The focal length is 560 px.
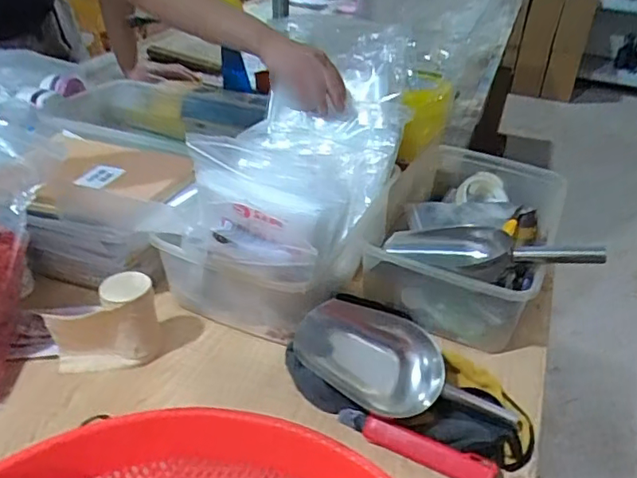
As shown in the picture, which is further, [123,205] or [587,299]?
[587,299]

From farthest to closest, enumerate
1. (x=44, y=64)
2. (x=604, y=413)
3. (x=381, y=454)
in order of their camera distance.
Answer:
(x=604, y=413) → (x=44, y=64) → (x=381, y=454)

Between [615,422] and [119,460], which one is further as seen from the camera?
[615,422]

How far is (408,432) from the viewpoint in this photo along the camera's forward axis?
1.962 ft

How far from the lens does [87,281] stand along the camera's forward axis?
0.791m

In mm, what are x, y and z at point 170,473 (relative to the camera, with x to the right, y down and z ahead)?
(-147, 234, 568)

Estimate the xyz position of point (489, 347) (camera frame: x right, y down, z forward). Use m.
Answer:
(0.226, 0.144, 0.727)

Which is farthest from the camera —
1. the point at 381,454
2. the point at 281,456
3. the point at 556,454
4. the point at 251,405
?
the point at 556,454

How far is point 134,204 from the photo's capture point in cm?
67.6

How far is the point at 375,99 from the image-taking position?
89.4cm

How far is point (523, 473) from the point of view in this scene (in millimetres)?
586

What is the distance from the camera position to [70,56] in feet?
4.979

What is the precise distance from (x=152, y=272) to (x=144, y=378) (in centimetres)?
16.4

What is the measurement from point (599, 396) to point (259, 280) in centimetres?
140.7

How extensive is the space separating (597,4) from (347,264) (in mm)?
2344

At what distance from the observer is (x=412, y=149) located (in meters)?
0.913

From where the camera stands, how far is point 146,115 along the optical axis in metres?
1.194

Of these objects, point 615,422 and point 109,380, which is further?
point 615,422

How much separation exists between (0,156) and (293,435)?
45.7 cm

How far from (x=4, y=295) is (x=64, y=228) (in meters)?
0.121

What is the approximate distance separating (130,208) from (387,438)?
1.305 ft

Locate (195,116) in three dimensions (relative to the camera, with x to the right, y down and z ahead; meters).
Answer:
(-0.250, -0.249, 1.160)

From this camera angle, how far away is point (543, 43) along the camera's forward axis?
8.636ft
